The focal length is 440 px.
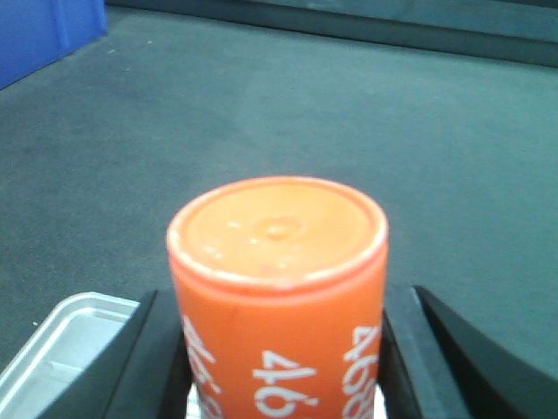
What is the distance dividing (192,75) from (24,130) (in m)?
0.229

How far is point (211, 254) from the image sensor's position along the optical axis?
8.0 centimetres

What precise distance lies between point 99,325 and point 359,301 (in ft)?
0.772

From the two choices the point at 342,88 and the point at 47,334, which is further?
the point at 342,88

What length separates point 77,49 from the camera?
24.84 inches

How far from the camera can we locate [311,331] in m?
0.070

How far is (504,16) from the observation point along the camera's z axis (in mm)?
719

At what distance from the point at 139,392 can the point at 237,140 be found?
409 mm

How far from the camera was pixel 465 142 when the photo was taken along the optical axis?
19.88 inches

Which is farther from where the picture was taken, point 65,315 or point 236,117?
point 236,117

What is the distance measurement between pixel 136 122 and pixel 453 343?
455 millimetres

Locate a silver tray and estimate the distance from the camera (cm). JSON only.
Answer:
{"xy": [55, 341], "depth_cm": 25.7}

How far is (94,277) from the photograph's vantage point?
301 millimetres

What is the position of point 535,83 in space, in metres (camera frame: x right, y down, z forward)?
(0.392, -0.194, 0.678)

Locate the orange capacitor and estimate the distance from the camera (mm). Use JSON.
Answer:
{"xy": [278, 293], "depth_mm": 68}

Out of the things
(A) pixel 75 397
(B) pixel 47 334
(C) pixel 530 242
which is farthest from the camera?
(C) pixel 530 242

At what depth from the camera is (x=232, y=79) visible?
0.599 meters

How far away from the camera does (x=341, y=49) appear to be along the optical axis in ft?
2.445

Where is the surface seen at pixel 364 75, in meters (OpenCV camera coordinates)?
(0.126, -0.199, 0.652)

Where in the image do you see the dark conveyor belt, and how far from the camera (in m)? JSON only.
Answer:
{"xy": [279, 113], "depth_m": 0.528}
